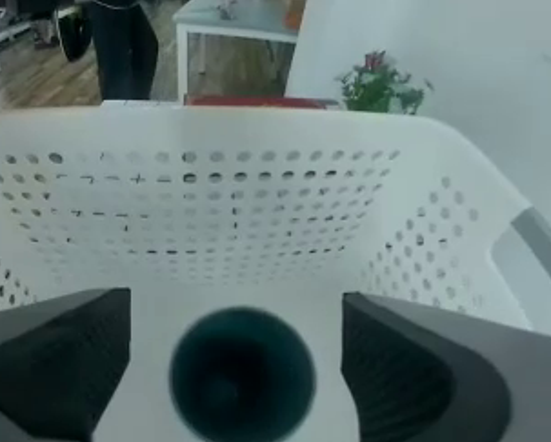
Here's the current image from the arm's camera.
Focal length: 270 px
Say the depth of the white perforated basket located at (199, 199).
17.8 centimetres
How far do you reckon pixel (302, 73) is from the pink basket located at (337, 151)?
No pink basket in this image
Depth of pixel (377, 106) from the viewer?
41.1 centimetres
